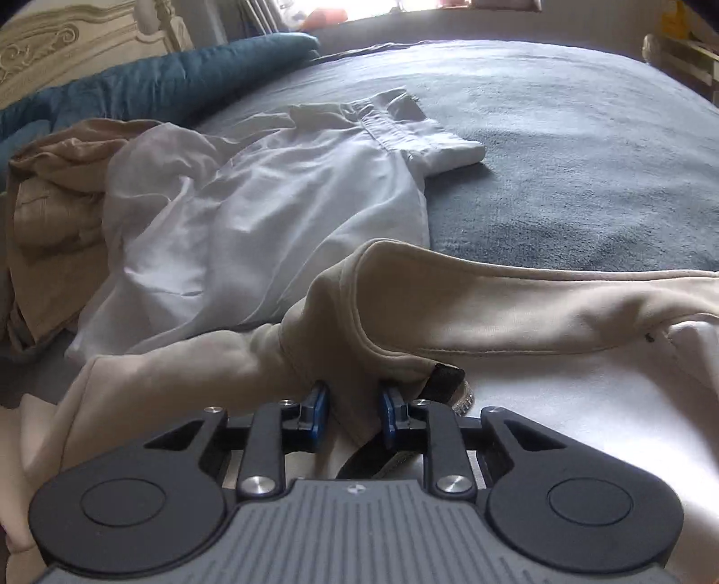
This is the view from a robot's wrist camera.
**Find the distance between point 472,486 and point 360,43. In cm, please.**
199.8 cm

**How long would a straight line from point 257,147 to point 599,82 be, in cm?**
57.4 cm

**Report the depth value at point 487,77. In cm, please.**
41.6 cm

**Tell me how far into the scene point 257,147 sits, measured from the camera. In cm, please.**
32.9 cm

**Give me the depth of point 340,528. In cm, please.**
4.7 cm

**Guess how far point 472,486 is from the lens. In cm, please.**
5.7 cm

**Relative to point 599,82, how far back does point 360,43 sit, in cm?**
103.9 cm

